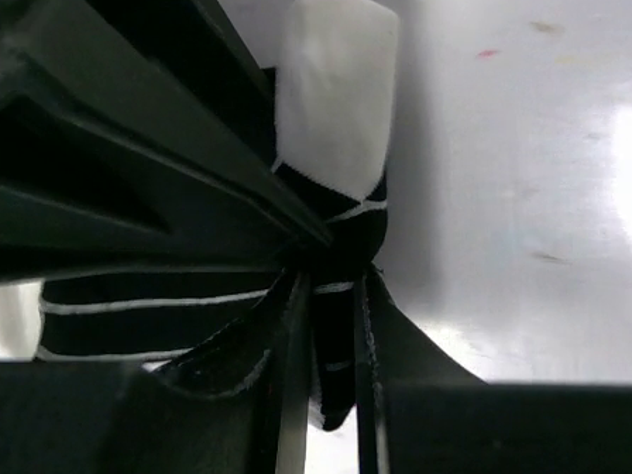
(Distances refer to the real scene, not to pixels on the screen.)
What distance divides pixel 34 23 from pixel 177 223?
47 mm

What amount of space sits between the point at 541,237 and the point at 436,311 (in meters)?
0.036

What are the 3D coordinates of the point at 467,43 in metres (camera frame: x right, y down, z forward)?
(0.038, -0.048, 0.133)

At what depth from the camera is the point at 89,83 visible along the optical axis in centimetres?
7.2

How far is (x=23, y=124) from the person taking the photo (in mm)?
89

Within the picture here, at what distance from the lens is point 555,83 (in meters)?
0.130

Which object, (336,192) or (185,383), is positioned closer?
(185,383)

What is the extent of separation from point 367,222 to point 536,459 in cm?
10.4

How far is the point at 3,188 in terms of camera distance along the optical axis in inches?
3.32

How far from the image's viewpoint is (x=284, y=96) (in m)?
0.130

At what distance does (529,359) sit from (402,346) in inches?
3.20

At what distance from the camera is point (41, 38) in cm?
6.8

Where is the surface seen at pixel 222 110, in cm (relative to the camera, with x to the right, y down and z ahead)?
(-2.3, -3.1, 13.7)

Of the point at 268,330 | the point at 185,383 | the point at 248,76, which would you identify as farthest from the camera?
the point at 248,76

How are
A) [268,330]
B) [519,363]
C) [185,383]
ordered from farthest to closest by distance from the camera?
[519,363], [268,330], [185,383]

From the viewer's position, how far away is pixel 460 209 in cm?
14.6

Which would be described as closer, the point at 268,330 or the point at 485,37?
the point at 268,330

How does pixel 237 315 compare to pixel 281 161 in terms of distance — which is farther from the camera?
pixel 237 315

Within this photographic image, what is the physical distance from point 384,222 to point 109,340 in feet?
0.323

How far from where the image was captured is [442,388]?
34 mm

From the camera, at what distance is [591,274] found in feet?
0.463

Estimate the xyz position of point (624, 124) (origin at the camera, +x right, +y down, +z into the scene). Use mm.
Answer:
(76, -27, 128)

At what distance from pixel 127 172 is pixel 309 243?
4.2 centimetres
